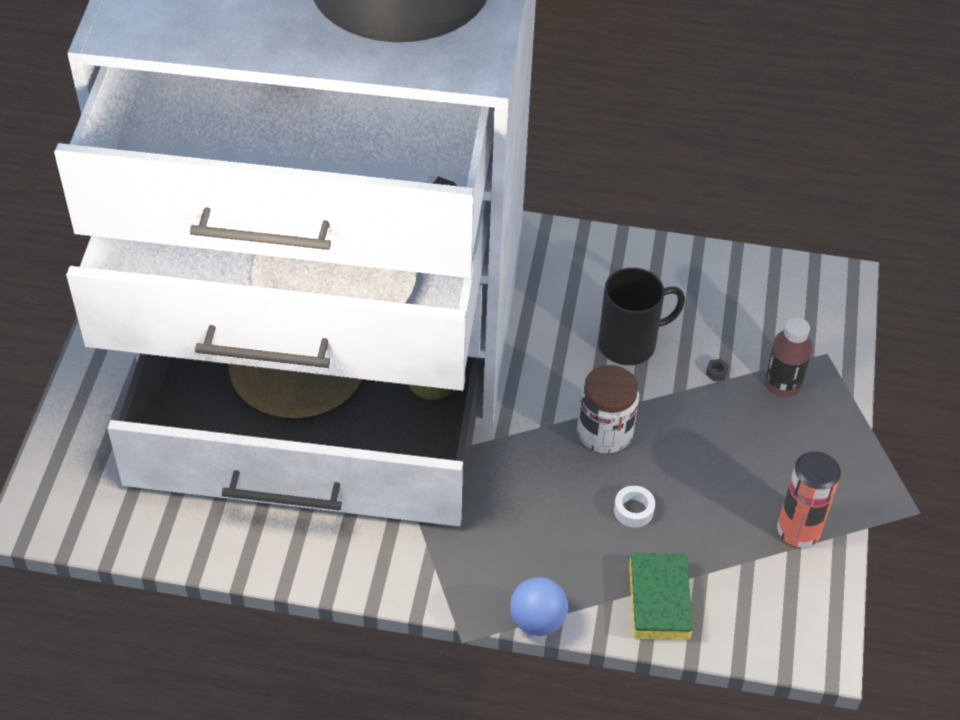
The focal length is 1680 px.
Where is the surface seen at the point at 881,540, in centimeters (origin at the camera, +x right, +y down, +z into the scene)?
(75.0, 33.7, 313.6)

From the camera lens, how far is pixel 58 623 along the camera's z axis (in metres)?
2.990

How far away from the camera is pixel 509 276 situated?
83.51 inches

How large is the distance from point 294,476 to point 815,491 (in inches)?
23.86

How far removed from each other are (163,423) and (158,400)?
0.037 metres

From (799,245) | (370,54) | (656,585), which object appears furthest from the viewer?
(799,245)

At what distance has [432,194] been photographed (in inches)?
64.24

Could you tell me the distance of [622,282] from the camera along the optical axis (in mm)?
2175

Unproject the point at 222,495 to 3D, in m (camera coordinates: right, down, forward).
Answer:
(-0.301, 0.159, 1.966)

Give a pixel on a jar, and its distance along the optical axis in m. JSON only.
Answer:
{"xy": [608, 409], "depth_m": 2.034}

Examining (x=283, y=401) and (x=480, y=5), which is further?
(x=283, y=401)

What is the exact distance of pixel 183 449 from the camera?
1.965m

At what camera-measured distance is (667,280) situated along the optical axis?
7.509ft

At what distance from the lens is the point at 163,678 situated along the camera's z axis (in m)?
2.927

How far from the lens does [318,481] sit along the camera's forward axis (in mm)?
1981

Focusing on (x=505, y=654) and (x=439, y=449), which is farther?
(x=505, y=654)

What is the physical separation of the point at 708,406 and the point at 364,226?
657 mm

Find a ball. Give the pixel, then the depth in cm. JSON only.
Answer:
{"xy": [539, 606], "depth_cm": 189.8}

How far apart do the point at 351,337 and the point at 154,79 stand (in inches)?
15.67
